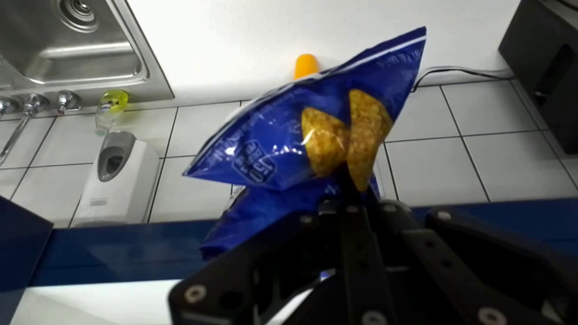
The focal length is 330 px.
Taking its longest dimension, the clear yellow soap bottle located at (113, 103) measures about 0.13 m.
